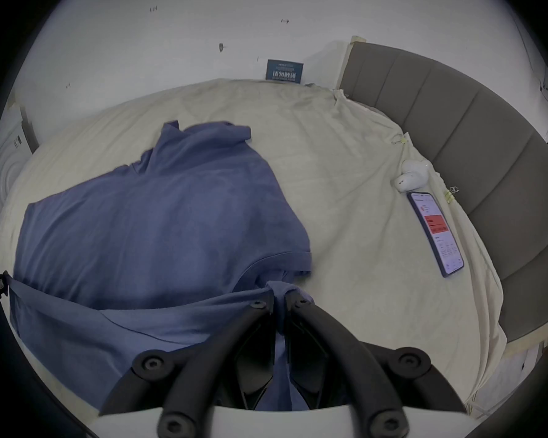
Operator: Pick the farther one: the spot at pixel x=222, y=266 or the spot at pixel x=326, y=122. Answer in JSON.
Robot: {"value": "spot at pixel x=326, y=122"}
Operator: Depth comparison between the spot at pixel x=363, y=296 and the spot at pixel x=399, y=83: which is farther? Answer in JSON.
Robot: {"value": "spot at pixel x=399, y=83"}
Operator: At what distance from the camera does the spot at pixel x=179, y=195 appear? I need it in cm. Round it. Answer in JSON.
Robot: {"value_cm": 19}
